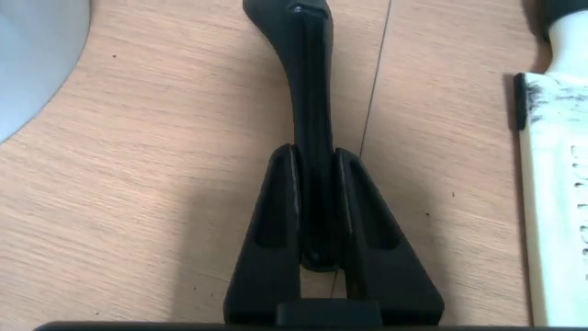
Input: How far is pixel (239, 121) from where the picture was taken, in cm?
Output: Roughly 15.7 centimetres from the viewpoint.
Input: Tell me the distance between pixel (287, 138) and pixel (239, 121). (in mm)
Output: Just about 27 millimetres.
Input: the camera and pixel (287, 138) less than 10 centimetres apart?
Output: No
